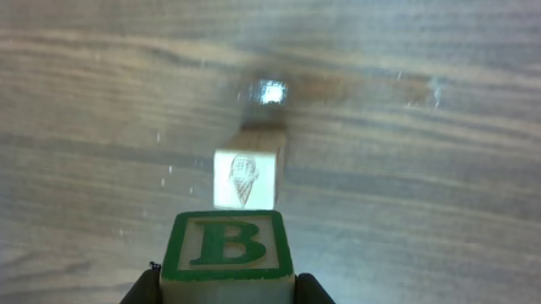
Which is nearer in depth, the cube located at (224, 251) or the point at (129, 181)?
The cube located at (224, 251).
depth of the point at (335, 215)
10.1 inches.
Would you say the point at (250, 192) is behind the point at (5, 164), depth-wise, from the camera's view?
No.
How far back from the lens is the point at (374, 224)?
10.0 inches.
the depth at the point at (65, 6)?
9.6 inches.
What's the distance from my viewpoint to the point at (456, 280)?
10.1 inches.
